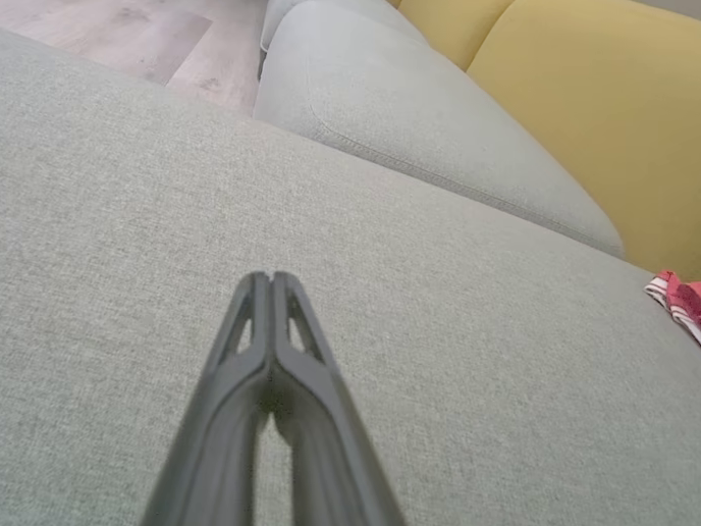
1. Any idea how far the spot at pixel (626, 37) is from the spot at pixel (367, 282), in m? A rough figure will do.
1.05
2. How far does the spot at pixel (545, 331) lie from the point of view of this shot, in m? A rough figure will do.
0.34
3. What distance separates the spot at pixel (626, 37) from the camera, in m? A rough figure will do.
1.06
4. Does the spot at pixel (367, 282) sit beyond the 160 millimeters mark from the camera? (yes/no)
Yes
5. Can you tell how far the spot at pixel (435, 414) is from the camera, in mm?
237
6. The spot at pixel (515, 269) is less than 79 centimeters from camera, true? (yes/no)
Yes
